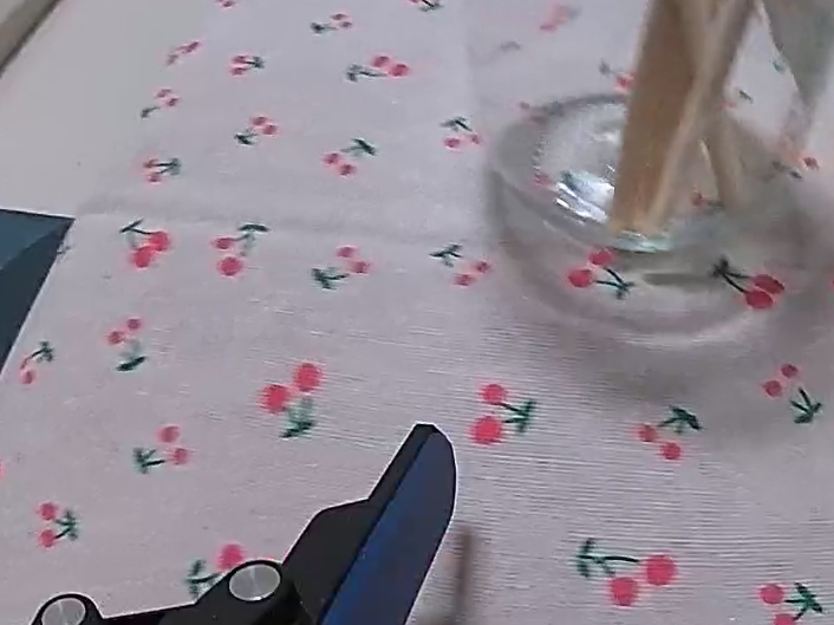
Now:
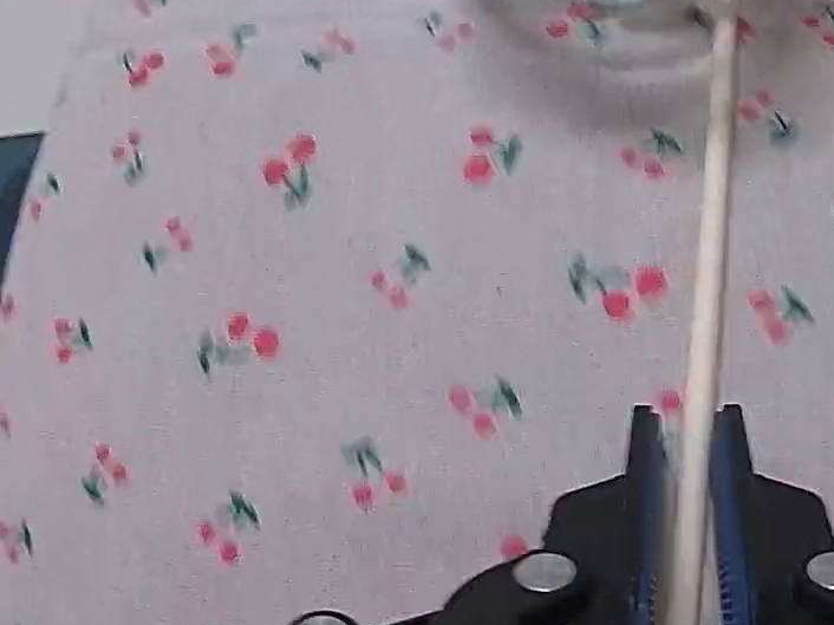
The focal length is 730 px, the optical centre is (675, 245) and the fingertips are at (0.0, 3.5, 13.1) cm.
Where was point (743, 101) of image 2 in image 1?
[768, 375]
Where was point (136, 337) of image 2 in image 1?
[123, 540]
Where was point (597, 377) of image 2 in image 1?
out of view
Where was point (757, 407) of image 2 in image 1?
out of view
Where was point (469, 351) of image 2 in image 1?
[468, 623]
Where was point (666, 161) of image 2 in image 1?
[685, 441]
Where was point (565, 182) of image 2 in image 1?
[576, 456]
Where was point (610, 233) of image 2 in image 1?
[620, 516]
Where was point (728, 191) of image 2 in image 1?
[746, 478]
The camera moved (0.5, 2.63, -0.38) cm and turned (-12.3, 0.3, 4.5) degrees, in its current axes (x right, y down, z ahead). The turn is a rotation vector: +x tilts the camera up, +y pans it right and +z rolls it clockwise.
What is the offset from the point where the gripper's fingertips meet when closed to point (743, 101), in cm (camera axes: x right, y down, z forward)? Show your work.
In image 1: (768, 375)
Lens distortion: small
Without the rotation = (768, 375) rotated by (12.3, -0.3, -4.5) degrees = (767, 210)
Shift in y = 210 - 101 = 109 px
Pixels from centre = 210 - 245 = -35 px
Depth = (focal length * move down - pixels from centre * move ahead) / shift = (730 * 2.63 - (-35) * (-0.38)) / 109 = (1919.9 - 13.3) / 109 = 1906.6 / 109 = 17.5 cm
Right of the camera = (x - centre x) * depth / focal length = (743 - 675) * 17.5 / 730 = 1.6 cm
Down from the camera = (y - centre y) * depth / focal length = (101 - 245) * 17.5 / 730 = -3.5 cm
From the fingertips = (right, down, depth) - fingertips = (1.6, -3.5, 17.5) - (0.0, 3.5, 13.1) = (1.6, -7.0, 4.4) cm
Between the fingers? no
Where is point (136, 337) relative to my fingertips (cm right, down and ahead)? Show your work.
In image 1: (123, 540)
Lens distortion: too large to triangulate
Estimated depth: about 12.6 cm
Right of the camera: about -11.7 cm
Down from the camera: about 2.0 cm
From the fingertips = (right, down, depth) - fingertips = (-11.7, 2.0, 12.6) - (0.0, 3.5, 13.1) = (-11.7, -1.5, -0.5) cm
Between the fingers? no
